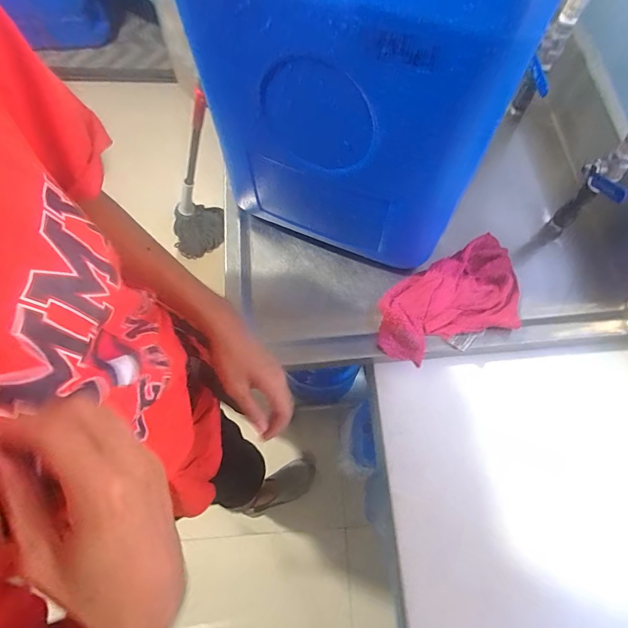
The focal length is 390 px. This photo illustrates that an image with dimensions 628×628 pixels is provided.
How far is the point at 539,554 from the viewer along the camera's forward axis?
1.852ft

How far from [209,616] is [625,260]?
5.077ft

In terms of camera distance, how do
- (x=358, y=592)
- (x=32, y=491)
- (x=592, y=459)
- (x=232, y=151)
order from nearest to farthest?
1. (x=32, y=491)
2. (x=232, y=151)
3. (x=592, y=459)
4. (x=358, y=592)

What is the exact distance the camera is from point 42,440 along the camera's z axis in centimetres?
19.8

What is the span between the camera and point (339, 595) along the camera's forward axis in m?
1.24

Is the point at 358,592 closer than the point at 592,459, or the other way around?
the point at 592,459

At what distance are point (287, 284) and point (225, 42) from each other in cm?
30.8

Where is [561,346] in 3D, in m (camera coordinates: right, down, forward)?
(0.381, 0.050, 0.588)

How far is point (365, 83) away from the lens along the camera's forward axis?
33.9 centimetres

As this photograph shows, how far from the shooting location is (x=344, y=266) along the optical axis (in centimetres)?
61.6

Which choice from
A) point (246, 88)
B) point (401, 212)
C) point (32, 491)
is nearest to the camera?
point (32, 491)

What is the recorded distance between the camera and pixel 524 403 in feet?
2.09

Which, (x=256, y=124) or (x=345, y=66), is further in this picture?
(x=256, y=124)

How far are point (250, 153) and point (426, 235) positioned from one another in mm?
239

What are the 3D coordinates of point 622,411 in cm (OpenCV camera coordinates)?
(47.8, 15.0, 58.4)

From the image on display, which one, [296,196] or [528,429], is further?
[528,429]

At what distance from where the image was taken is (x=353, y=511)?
123.7 cm

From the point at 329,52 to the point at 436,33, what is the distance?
0.282ft

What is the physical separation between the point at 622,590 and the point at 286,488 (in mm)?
942

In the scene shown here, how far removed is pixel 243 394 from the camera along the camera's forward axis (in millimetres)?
433

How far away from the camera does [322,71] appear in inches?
13.54

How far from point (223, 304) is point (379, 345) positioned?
8.82 inches

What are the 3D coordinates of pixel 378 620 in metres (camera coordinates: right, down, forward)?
(0.195, 0.924, 1.160)
